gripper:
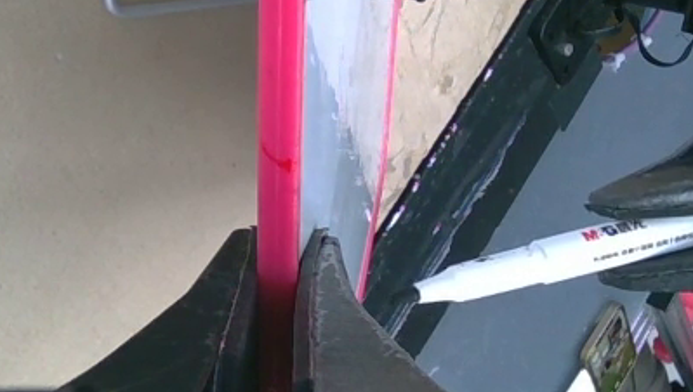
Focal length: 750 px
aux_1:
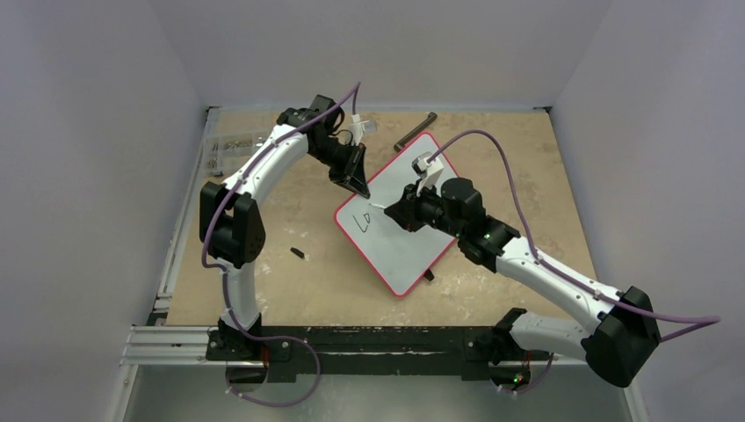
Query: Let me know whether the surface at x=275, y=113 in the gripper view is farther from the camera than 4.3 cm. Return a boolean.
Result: True
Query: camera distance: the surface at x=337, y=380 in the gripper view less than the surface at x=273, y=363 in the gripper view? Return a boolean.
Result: True
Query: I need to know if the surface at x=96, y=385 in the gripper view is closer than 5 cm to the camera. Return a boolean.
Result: False
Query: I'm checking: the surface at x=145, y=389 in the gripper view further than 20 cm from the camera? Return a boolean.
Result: False
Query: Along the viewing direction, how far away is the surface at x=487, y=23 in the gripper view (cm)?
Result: 47.5 cm.
